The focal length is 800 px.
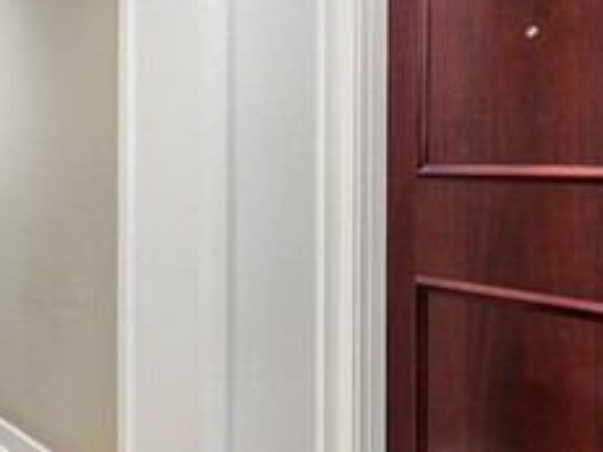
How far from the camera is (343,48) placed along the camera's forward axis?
2113mm

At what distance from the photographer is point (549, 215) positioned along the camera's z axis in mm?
1840

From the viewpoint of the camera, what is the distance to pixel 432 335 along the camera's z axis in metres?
2.09

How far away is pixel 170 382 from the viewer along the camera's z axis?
2.08m

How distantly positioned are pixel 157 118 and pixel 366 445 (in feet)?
3.35

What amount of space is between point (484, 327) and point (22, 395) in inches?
69.7

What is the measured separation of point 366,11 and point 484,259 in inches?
27.2

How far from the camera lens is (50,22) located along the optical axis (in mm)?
2629

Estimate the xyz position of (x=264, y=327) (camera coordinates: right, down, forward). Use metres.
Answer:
(-0.10, 0.25, 2.04)

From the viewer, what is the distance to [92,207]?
8.15 feet

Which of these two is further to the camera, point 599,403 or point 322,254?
point 322,254

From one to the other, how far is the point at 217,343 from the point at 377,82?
0.79 meters

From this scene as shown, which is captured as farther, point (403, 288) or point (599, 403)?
point (403, 288)

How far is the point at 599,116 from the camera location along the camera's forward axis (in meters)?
1.75

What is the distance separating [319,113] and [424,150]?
28 centimetres

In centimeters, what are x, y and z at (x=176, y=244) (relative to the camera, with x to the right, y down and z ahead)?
(-33, 4, 203)

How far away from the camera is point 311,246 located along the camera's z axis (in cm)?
213

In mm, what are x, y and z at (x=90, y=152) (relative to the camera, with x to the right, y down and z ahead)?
(-680, -234, 2472)

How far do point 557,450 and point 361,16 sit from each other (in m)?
1.12

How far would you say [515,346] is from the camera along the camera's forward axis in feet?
6.32
